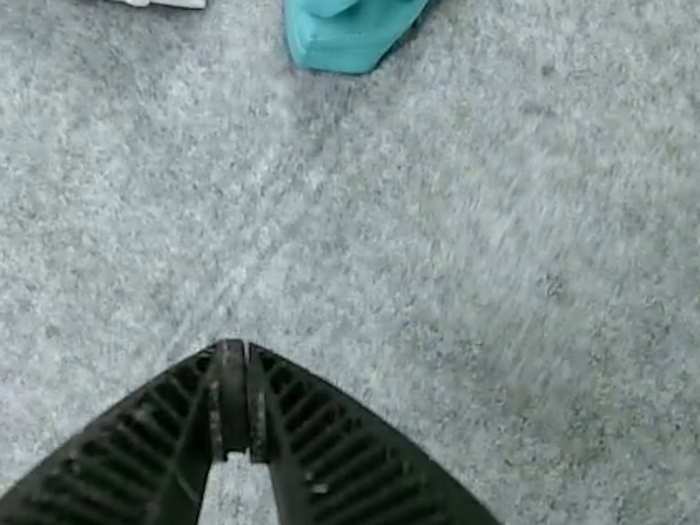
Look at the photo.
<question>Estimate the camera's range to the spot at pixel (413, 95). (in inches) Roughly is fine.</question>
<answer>10 in</answer>
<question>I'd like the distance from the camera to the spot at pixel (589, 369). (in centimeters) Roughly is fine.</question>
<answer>26 cm</answer>
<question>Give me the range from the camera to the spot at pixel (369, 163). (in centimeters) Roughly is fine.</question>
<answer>25 cm</answer>
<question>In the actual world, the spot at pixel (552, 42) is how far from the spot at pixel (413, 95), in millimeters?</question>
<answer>50 mm</answer>
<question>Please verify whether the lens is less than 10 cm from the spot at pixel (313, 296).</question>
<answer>nope</answer>
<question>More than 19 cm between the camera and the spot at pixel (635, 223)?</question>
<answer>yep</answer>
